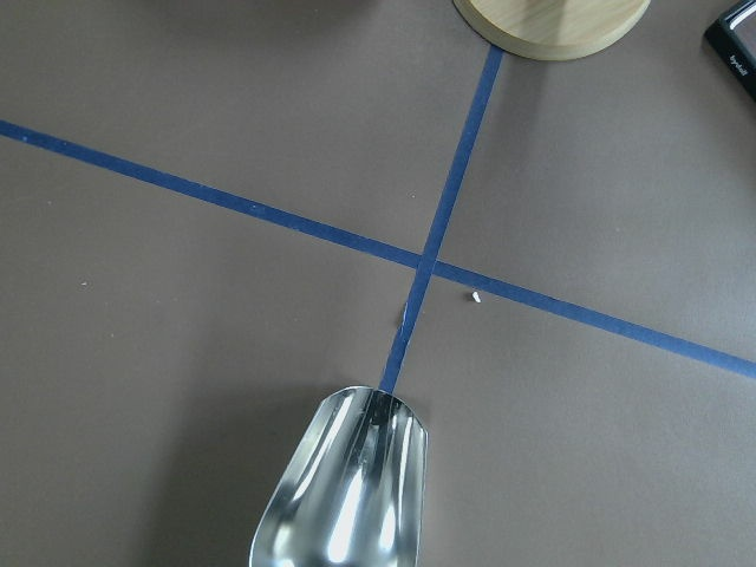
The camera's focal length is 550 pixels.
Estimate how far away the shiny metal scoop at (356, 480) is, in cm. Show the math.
Physical size ≈ 8.7 cm
Edges: (284, 475), (423, 485)
Size in the image = √((423 − 284)² + (485 − 475)²) = 139 px
Depth = focal length × physical size / size in the image = 550 × 8.7 / 139 = 34.4 cm
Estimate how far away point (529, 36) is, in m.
0.365
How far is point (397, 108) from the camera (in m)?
0.372
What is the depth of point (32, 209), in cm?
36.6
